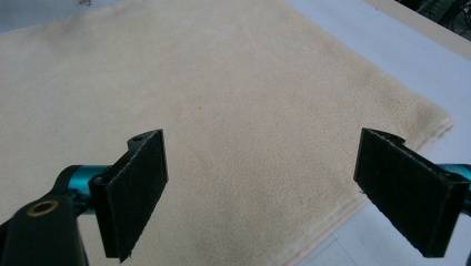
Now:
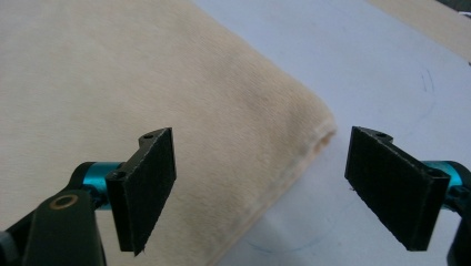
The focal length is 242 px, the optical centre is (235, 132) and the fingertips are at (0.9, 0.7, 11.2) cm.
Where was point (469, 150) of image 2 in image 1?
out of view
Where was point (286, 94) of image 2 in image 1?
[413, 100]
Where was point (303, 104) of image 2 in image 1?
[427, 107]
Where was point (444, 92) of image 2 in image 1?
out of view
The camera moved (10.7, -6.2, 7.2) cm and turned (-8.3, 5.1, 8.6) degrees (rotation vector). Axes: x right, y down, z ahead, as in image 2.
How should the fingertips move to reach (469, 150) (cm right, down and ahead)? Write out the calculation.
In image 1: out of view, so can't triangulate
Depth ~ 15.0 cm
Right of the camera = (x - centre x) * depth / focal length = (469 - 235) * 15.0 / 242 = 14.5 cm
Down from the camera = (y - centre y) * depth / focal length = (150 - 132) * 15.0 / 242 = 1.1 cm
From the fingertips = (right, down, depth) - fingertips = (14.5, 1.1, 15.0) - (0.9, 0.7, 11.2) = (13.6, 0.4, 3.8) cm
Between the fingers? no
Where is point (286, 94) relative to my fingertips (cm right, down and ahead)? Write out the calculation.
In image 1: (413, 100)
Lens distortion: small
Corrected for the turn = (413, 100) rotated by (8.3, -5.1, -8.6) degrees = (379, 42)
Disparity in x = 379 - 286 = 93 px
Pixels from centre = 379 - 235 = 144 px
Depth = (focal length * move right - pixels from centre * move ahead) / disparity = (242 * 10.7 - 144 * 7.2) / 93 = (2589.4 - 1036.8) / 93 = 1552.6 / 93 = 16.7 cm
Right of the camera = (x - centre x) * depth / focal length = (286 - 235) * 16.7 / 242 = 3.5 cm
Down from the camera = (y - centre y) * depth / focal length = (94 - 132) * 16.7 / 242 = -2.6 cm
From the fingertips = (right, down, depth) - fingertips = (3.5, -2.6, 16.7) - (0.9, 0.7, 11.2) = (2.6, -3.3, 5.5) cm
Between the fingers? no
